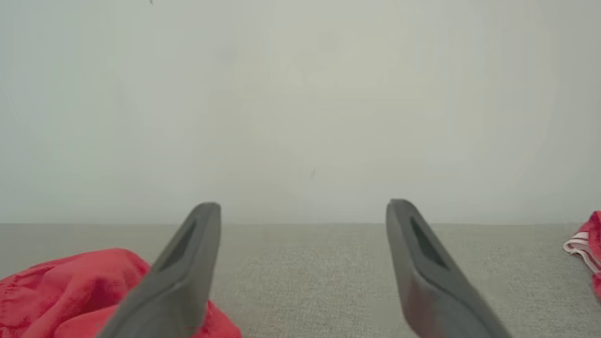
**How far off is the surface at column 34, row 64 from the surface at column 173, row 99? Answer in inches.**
8.6

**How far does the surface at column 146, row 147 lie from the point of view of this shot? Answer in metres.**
0.637

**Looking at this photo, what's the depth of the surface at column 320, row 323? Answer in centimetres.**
28.8

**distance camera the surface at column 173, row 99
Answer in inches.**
23.7

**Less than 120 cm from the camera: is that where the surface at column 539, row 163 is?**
Yes

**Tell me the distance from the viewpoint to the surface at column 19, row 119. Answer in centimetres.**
66.6

